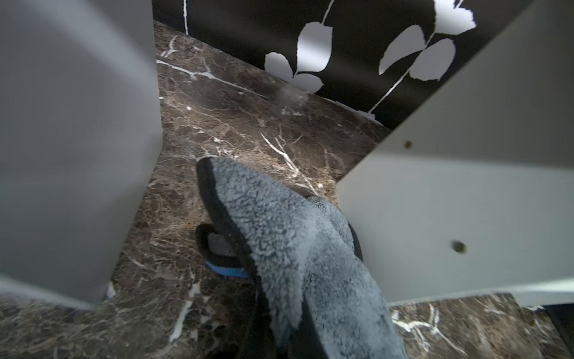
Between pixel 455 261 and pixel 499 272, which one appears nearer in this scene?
pixel 499 272

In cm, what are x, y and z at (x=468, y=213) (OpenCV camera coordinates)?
(12.7, 2.5, 13.6)

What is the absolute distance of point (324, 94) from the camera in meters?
0.47

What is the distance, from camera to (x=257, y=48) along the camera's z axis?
1.334ft

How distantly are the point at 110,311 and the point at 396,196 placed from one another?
0.25 metres

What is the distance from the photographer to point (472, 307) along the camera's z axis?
0.939 ft

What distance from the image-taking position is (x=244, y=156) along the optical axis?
271 mm

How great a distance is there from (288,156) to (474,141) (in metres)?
0.21

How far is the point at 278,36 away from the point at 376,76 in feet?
0.72

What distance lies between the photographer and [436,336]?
24.0 centimetres

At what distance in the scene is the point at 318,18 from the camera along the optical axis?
0.36 m

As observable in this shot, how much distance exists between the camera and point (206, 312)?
0.17 m

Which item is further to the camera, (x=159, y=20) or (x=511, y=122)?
(x=159, y=20)

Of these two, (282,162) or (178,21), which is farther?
(178,21)

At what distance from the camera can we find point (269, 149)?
0.971 feet

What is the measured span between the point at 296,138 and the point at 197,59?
8.20 inches

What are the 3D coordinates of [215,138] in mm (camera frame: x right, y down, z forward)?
(-89, -44, 268)
